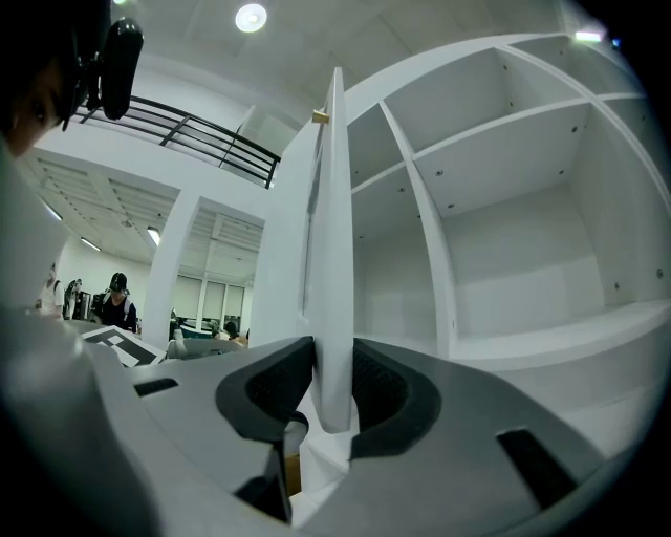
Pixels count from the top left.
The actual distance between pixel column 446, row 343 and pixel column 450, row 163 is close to 0.295 m.
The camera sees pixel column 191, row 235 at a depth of 2.192 m.
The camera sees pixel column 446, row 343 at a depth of 0.151 m.
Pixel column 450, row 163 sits 0.221 m from the camera.
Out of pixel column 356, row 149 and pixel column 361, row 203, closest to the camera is pixel column 361, row 203.
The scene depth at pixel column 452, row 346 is 0.158 m.
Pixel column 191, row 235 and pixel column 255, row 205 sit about 1.663 m from each other.
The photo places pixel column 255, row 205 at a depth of 1.694 m.
